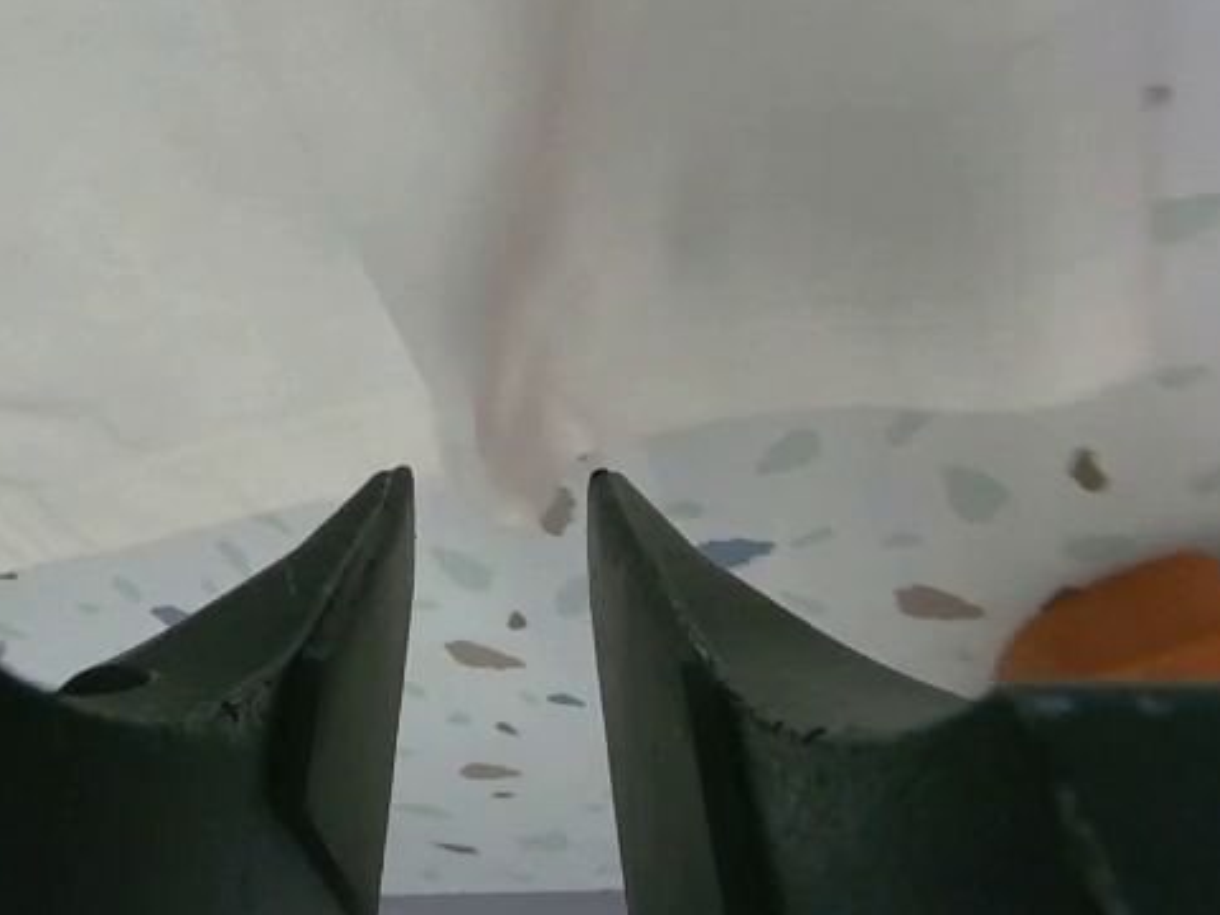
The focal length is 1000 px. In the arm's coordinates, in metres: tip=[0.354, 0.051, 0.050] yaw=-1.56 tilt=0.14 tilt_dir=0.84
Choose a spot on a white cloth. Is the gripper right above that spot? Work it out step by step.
White cloth: at (171, 115)
Where the gripper would land: (525, 280)
Offset right in the picture ≈ -0.062 m
Offset up in the picture ≈ 0.030 m
Picture right, in the arm's axes = (cos(yaw), sin(yaw)) = (cos(-1.56), sin(-1.56)) = (0.011, -1.000)
Picture up, in the arm's axes = (-sin(yaw), cos(yaw)) = (1.000, 0.011)
Move = offset right × picture right + offset up × picture up = -0.062 × (0.011, -1.000) + 0.030 × (1.000, 0.011) = (0.029, 0.062) m
Target = tip + move = (0.354, 0.051) + (0.029, 0.062) = (0.383, 0.113) m
Length of the move = √(0.029² + 0.062²) = 0.068 m
Lined up (within 0.02 m)? 0.068 ≥ 0.02, so no
